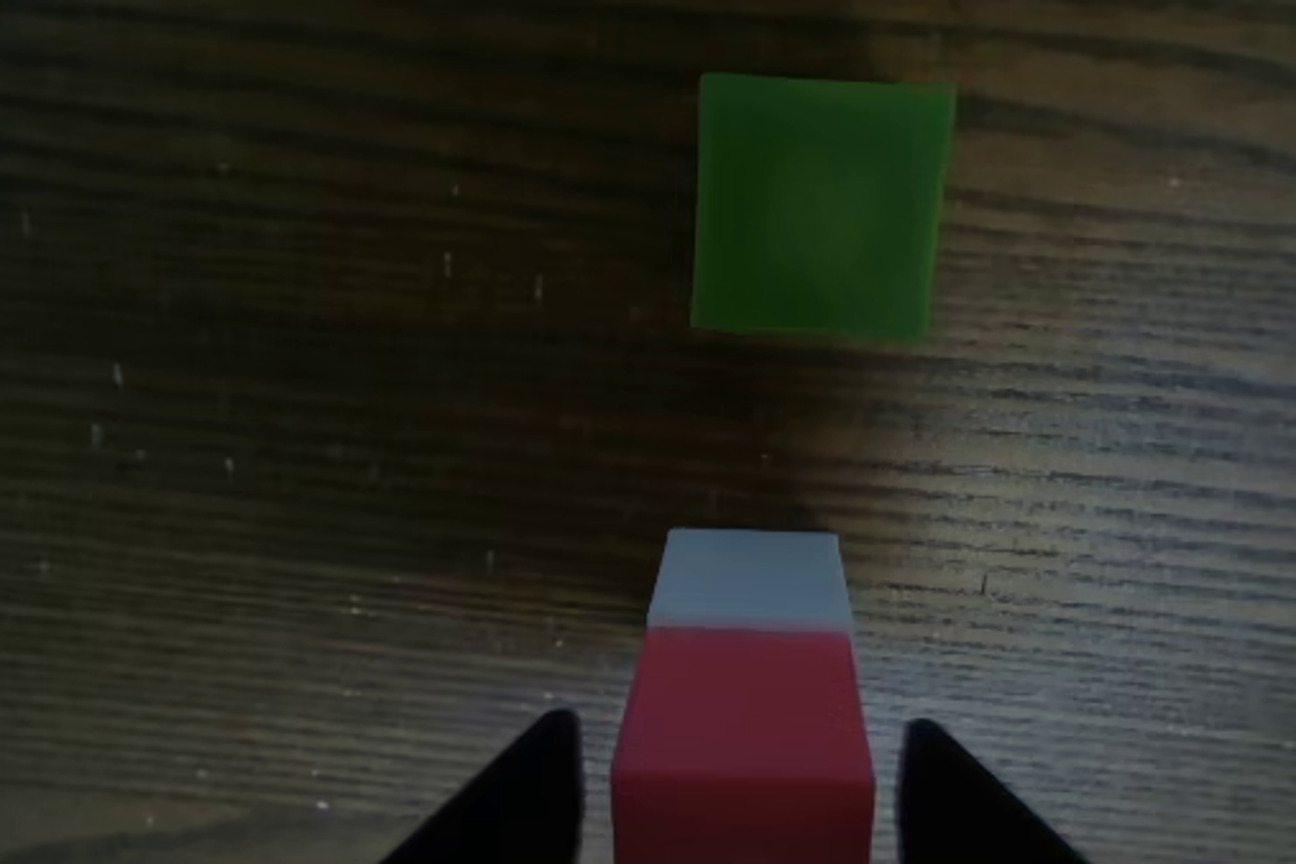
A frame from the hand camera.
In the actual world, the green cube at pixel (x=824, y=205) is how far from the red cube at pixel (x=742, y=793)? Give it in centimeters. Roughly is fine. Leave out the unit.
6
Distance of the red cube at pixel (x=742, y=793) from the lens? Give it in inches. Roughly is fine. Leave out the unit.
3
